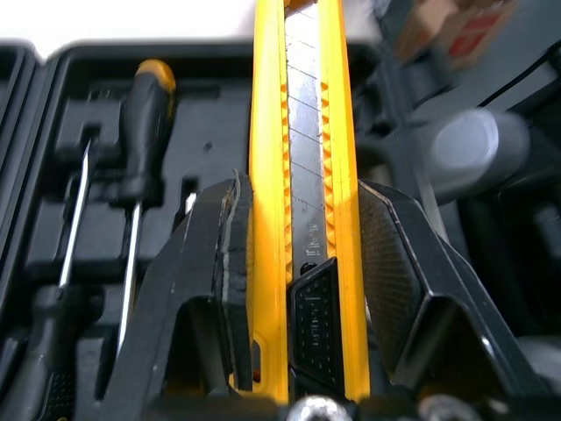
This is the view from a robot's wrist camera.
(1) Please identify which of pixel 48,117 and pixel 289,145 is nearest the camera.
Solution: Pixel 289,145
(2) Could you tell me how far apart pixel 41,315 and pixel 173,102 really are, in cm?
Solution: 10.9 cm
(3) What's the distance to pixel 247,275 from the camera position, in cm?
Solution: 6.2 cm
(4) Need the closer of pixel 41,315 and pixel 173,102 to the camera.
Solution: Pixel 41,315
